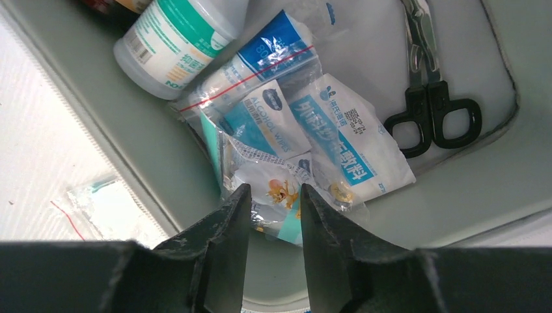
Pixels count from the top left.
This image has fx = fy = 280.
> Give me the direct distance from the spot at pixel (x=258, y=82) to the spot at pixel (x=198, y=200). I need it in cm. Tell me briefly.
Close to 8.2 cm.
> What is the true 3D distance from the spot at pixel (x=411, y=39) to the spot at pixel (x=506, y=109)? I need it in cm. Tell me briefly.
Around 8.0 cm.
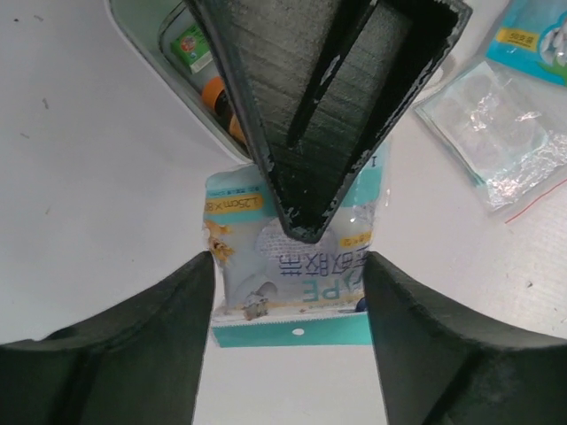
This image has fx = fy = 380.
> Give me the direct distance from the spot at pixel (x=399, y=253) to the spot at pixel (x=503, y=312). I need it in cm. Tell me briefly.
Close to 9.8 cm.
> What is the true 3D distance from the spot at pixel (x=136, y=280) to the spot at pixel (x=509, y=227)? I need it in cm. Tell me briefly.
Around 35.1 cm.
